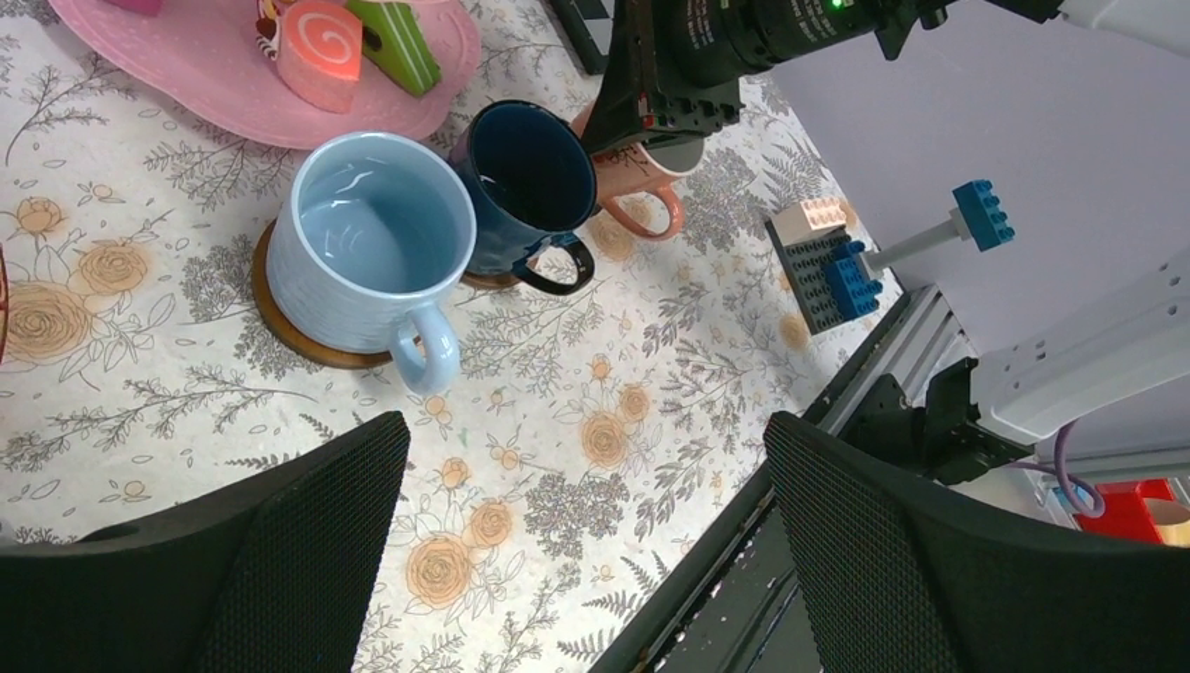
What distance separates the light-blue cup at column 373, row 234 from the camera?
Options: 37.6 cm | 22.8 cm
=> 37.6 cm
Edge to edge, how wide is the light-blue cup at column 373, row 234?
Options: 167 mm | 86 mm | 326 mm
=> 86 mm
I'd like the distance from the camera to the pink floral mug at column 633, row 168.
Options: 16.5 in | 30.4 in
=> 16.5 in
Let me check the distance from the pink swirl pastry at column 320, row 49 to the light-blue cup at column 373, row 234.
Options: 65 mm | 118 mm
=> 118 mm
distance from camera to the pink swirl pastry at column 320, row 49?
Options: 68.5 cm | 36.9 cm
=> 36.9 cm
